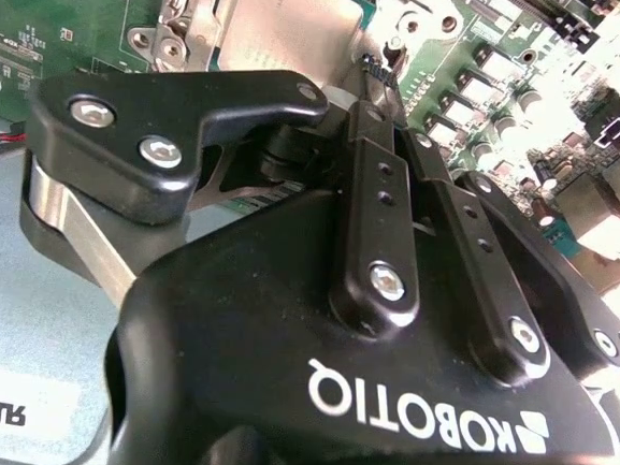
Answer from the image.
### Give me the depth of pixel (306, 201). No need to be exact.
8 centimetres

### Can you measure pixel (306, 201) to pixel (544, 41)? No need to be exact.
12 centimetres

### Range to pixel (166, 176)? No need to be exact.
7 centimetres

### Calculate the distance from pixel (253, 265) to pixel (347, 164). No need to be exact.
4 centimetres

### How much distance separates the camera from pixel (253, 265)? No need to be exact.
7 centimetres

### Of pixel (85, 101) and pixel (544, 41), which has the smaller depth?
pixel (85, 101)

